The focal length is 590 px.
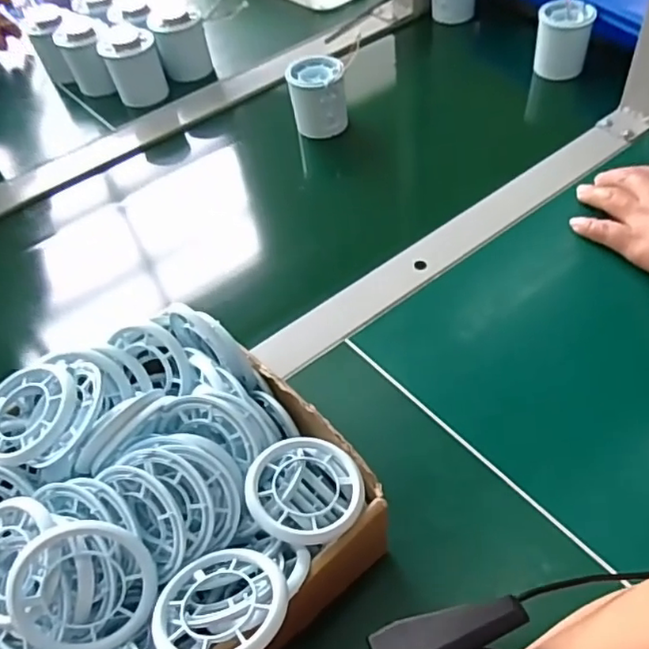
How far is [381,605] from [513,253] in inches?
12.29

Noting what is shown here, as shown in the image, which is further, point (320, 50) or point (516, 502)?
point (320, 50)

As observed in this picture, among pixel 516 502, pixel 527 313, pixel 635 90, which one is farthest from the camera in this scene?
pixel 635 90

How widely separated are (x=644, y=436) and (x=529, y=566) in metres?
0.15

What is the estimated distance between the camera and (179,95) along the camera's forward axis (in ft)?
2.42

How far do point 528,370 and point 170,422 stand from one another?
0.27 metres

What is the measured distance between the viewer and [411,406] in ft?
1.31

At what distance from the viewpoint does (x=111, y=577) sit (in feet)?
0.83

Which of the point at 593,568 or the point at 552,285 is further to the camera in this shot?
the point at 552,285

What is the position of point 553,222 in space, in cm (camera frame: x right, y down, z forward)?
(19.7, -8.1, 51.0)

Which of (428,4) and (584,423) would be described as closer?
(584,423)

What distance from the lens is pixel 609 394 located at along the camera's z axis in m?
0.42

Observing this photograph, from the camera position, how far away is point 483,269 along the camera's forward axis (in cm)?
49.1

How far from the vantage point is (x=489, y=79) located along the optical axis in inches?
33.10

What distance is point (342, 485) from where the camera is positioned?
284 millimetres

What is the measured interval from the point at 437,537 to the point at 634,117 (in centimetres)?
46.9

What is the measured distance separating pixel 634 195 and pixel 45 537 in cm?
46.7

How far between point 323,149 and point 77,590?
0.54 m

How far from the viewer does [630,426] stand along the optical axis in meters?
0.40

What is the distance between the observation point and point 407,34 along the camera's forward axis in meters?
0.81

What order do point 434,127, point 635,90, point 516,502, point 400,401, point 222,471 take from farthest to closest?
point 434,127 → point 635,90 → point 400,401 → point 516,502 → point 222,471

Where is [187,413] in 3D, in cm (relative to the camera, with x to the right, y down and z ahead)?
(-6.8, 4.8, 30.4)

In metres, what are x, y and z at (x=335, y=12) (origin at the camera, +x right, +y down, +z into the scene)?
(0.022, -0.366, 0.827)
